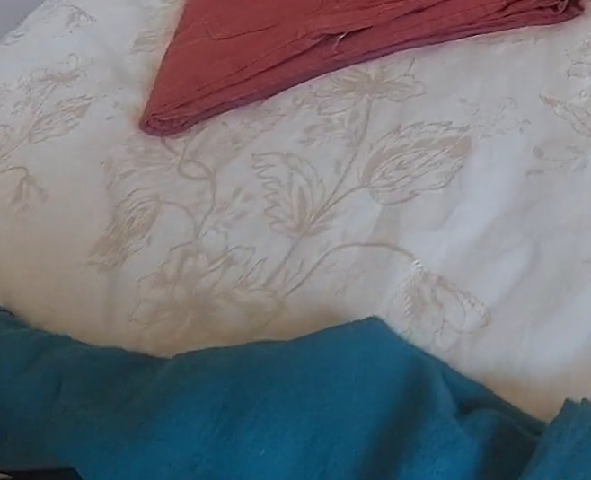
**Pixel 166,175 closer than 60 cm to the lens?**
yep

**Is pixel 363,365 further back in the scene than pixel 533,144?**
nope

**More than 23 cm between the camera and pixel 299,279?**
yep

